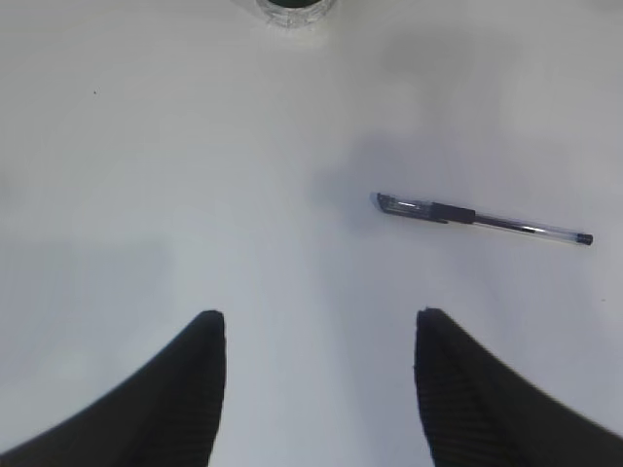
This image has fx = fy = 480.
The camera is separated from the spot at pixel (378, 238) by thirty-three centimetres.
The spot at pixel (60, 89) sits thirty-four centimetres from the camera.
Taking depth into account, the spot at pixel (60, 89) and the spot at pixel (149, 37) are seven centimetres apart.
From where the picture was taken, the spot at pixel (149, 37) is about thirty-six centimetres away.
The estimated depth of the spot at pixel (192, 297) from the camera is thirty-two centimetres.
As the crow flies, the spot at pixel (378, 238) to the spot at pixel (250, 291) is nine centimetres.
